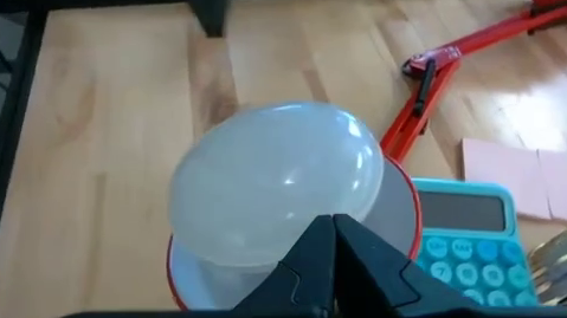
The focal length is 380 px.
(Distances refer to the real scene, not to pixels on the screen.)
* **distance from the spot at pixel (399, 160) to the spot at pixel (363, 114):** 70 millimetres
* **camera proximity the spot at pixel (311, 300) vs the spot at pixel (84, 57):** the spot at pixel (311, 300)
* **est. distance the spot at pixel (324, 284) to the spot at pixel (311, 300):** 6 millimetres
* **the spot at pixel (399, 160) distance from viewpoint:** 352 millimetres
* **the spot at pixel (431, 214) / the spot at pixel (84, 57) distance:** 389 millimetres
